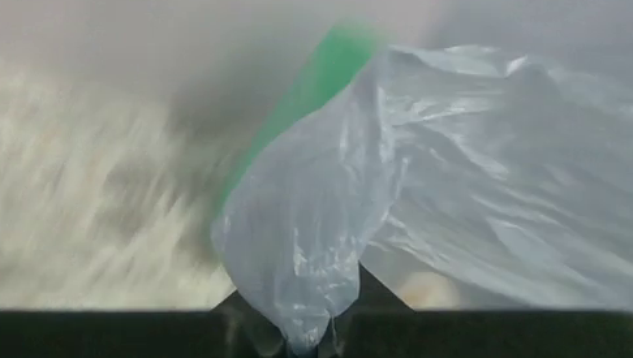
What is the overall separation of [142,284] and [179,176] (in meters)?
0.162

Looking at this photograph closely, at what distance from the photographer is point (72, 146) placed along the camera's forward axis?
0.649 metres

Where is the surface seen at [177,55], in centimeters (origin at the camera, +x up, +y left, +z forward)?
(15.8, 17.7, 71.1)

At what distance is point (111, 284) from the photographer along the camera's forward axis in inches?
22.83

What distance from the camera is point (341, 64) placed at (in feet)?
1.952

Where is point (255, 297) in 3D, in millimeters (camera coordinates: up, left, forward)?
(-19, 10, 90)

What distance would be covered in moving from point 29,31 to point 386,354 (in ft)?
2.349

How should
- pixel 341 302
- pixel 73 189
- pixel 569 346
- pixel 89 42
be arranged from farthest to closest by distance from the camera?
pixel 89 42
pixel 73 189
pixel 341 302
pixel 569 346

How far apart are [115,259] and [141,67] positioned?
0.841 ft

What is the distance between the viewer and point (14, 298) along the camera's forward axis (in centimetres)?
51.9

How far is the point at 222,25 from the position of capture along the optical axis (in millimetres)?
686

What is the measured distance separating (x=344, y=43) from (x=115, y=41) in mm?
284

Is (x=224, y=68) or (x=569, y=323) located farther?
(x=224, y=68)

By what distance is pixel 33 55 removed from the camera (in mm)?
670

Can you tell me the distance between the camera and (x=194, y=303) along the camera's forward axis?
0.620 m

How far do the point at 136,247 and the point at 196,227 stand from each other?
83mm

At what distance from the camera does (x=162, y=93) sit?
0.755 metres

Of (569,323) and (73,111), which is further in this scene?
(73,111)

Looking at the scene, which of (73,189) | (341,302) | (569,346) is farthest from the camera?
(73,189)

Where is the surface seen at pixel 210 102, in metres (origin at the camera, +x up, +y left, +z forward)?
(0.108, 0.149, 0.785)

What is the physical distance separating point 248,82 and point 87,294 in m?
0.349

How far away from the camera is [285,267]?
0.105 meters
